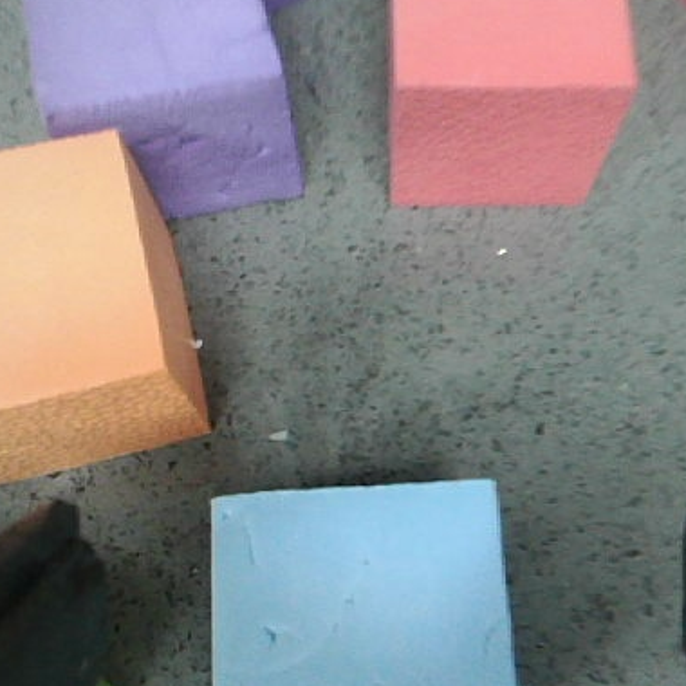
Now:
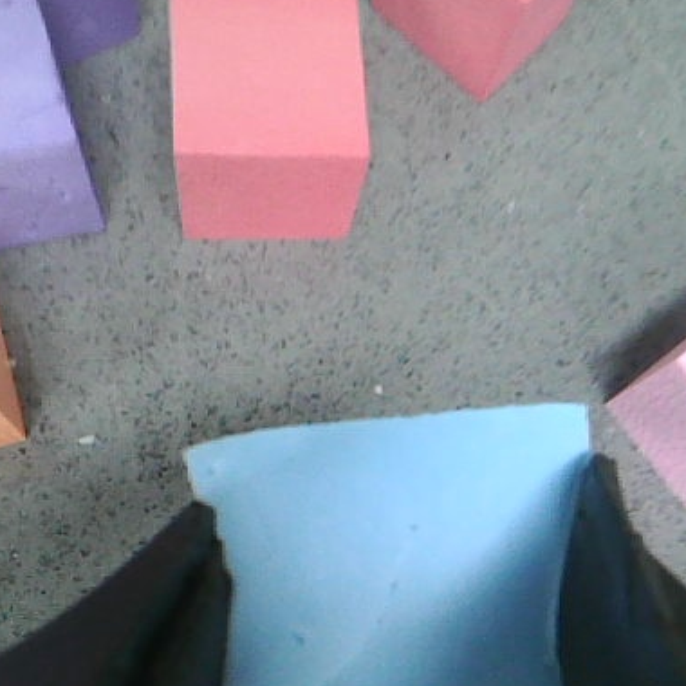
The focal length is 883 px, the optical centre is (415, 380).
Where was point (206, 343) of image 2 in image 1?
[416, 326]
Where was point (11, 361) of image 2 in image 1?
[197, 342]
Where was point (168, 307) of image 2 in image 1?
[373, 283]
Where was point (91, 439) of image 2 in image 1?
[284, 435]
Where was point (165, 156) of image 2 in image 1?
[369, 112]
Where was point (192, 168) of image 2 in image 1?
[414, 108]
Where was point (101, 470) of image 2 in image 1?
[295, 472]
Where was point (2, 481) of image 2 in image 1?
[183, 480]
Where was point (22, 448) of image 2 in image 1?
[206, 442]
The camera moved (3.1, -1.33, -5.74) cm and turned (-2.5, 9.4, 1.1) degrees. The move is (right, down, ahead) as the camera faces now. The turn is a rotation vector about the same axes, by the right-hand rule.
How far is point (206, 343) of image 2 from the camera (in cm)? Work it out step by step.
Same point in image 1: (416, 326)
Lens distortion: small
With the camera's turn undone = (416, 326) rotated by (2.5, -9.4, -1.1) degrees = (268, 288)
Disparity in x = 268 - 206 = 62 px
Pixels from centre = 268 - 415 = -147 px
Depth = (focal length × move right - pixels from centre × move ahead) / disparity = (883 × 3.1 - (-147) × (-5.74)) / 62 = (2737.3 - 843.78) / 62 = 1893.52 / 62 = 30.5 cm
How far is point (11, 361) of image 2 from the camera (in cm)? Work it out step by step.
Same point in image 1: (197, 342)
Lens distortion: small
With the camera's turn undone = (197, 342) rotated by (2.5, -9.4, -1.1) degrees = (33, 306)
Disparity in y = 306 - 361 = -55 px
Pixels from centre = 306 - 380 = -74 px
Depth = (focal length × move down - pixels from centre × move ahead) / disparity = (883 × (-1.33) - (-74) × (-5.74)) / (-55) = (-1174.39 - 424.76) / (-55) = -1599.15 / (-55) = 29.1 cm
